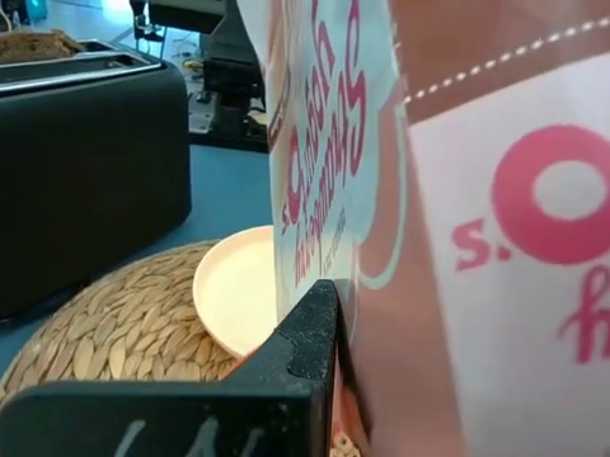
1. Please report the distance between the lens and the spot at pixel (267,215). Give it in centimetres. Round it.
~51 cm
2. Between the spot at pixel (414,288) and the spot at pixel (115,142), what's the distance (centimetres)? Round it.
~33 cm
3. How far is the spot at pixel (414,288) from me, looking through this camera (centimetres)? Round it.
~6 cm
